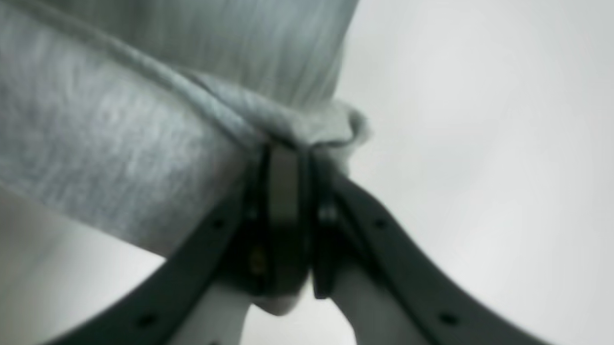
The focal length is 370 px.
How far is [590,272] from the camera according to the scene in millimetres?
311

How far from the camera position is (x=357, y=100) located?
0.28 meters

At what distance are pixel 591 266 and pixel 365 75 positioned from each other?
254 millimetres

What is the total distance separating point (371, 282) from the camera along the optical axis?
73 millimetres

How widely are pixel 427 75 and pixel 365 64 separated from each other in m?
0.05

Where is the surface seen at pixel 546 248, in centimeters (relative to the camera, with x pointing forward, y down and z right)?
(30.2, 6.4, 19.8)

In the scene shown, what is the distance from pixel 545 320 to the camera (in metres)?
0.30

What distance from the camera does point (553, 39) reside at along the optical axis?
1.042ft

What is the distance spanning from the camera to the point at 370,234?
79 mm

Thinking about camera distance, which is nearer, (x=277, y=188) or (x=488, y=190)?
(x=277, y=188)

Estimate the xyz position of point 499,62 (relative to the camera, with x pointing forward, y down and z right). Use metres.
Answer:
(0.305, -0.089, 0.157)

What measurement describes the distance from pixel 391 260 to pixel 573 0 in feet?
1.22

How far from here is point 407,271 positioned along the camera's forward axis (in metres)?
0.07

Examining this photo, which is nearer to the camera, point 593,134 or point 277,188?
point 277,188

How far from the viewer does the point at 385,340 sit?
0.07 metres

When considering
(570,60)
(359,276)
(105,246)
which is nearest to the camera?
(359,276)

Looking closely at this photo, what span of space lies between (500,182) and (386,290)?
272mm

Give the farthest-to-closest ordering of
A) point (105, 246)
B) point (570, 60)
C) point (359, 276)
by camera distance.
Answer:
1. point (570, 60)
2. point (105, 246)
3. point (359, 276)

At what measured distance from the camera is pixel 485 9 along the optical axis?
305mm

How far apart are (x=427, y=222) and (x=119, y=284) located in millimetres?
220

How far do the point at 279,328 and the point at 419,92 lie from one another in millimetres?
204

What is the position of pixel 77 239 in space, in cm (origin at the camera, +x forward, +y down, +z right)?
(22.5, 4.2, -14.5)
